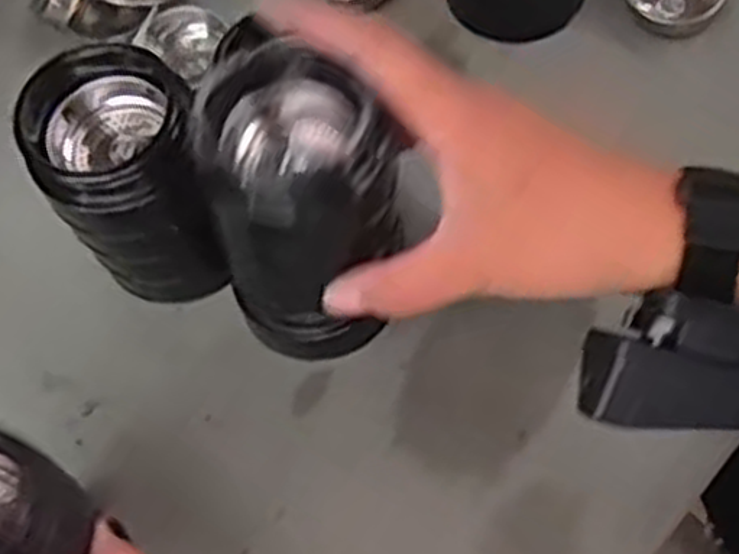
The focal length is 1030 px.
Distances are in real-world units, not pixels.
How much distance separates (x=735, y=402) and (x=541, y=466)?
0.291 feet

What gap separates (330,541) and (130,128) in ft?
0.55

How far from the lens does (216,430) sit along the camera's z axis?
1.347ft

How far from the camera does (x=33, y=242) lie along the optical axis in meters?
0.46

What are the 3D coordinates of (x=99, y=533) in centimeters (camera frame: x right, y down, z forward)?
(-8.4, 8.2, 33.8)

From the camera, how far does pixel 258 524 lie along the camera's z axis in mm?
392

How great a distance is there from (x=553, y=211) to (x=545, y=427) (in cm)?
9.6

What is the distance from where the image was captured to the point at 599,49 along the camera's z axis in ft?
1.52

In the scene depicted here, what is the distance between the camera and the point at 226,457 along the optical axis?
15.96 inches

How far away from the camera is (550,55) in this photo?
0.47m

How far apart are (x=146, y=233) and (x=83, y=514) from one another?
10.6 cm

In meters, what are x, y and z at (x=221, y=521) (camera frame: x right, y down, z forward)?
(-0.054, 0.093, 0.394)

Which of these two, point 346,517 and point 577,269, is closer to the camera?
point 577,269

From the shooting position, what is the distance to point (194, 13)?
48.2 cm

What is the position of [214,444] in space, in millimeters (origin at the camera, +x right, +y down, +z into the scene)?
(-58, 66, 408)

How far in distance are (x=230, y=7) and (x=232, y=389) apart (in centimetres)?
19.3

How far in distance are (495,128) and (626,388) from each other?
0.09 metres

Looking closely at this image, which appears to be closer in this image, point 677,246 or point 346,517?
point 677,246

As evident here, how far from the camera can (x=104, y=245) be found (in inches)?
15.77

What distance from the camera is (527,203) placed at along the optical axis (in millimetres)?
337
